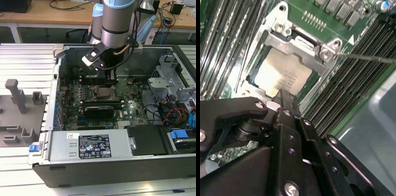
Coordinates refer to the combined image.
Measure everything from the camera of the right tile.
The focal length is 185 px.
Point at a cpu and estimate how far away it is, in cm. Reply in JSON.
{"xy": [280, 72], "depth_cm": 16.9}
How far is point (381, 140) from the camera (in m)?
0.157
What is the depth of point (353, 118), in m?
0.199
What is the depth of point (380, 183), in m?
0.096
